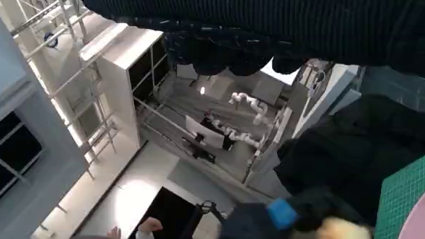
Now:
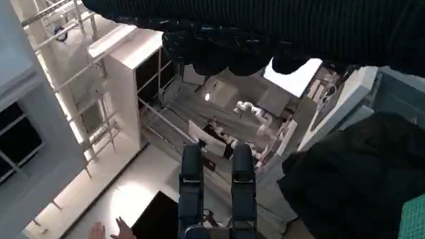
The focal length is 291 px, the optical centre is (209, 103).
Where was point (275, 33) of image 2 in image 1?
on the gripper
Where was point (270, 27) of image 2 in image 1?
on the gripper
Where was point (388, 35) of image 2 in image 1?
on the gripper
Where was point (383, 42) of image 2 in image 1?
on the gripper
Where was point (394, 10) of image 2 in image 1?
on the gripper
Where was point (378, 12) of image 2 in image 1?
on the gripper
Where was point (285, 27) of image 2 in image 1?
on the gripper
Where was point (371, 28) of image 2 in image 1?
on the gripper
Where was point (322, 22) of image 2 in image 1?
on the gripper
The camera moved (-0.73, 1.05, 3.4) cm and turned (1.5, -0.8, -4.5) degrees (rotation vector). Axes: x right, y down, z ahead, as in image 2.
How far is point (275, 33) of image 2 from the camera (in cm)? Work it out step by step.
In image 1: it moves with the camera, so can't triangulate
Depth ≈ 7.5 cm
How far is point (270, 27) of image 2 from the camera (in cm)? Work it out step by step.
In image 1: it moves with the camera, so can't triangulate
Depth ≈ 7.5 cm
